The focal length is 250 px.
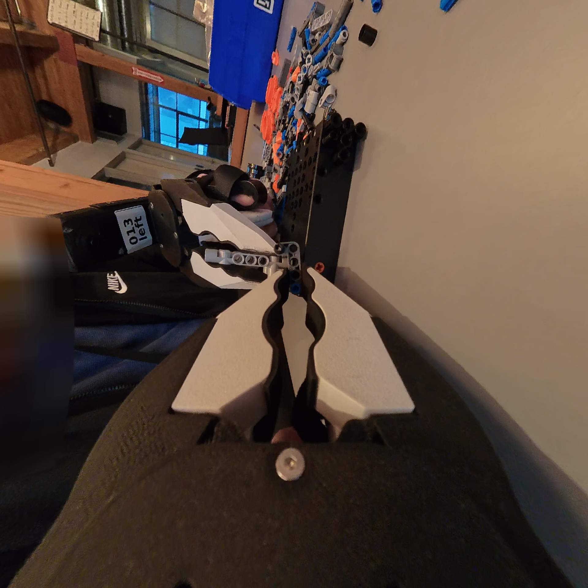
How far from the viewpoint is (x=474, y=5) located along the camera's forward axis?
8.8 centimetres

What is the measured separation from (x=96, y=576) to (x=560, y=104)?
0.445 feet

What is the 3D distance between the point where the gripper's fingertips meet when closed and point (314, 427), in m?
0.105

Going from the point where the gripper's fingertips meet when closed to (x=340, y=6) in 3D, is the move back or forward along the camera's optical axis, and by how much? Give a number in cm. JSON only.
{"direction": "forward", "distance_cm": 2.4}

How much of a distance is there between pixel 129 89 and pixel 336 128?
6.594 metres

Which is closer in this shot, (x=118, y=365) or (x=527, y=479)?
(x=527, y=479)

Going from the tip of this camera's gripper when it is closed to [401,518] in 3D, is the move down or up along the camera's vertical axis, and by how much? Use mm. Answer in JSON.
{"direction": "down", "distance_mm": 54}

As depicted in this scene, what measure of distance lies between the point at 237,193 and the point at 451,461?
0.204m

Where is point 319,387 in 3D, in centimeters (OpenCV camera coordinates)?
(0.7, 2.7, 7.1)

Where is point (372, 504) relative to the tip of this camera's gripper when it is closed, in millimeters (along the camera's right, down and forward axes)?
(13, 53, -108)

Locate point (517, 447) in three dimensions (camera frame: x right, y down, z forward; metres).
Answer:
(0.059, 0.041, 0.065)

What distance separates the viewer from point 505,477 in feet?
0.168

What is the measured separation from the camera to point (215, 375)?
0.071m

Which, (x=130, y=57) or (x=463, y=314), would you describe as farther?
(x=130, y=57)

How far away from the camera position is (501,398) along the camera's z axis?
0.229 feet

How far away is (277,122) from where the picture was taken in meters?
0.340

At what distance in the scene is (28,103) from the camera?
349.2 cm

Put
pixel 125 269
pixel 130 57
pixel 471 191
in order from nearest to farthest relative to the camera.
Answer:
pixel 471 191 → pixel 125 269 → pixel 130 57

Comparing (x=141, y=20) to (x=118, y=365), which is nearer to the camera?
(x=118, y=365)

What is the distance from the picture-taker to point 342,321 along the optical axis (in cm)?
9.3

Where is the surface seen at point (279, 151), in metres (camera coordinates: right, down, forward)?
(-0.017, -0.173, 0.299)

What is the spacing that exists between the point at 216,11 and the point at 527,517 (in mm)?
607

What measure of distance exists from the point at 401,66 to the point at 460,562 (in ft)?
0.579

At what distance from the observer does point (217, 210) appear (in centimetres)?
17.8

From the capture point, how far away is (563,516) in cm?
5.6

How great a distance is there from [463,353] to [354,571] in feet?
0.221

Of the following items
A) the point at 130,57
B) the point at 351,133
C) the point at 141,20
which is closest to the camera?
the point at 351,133
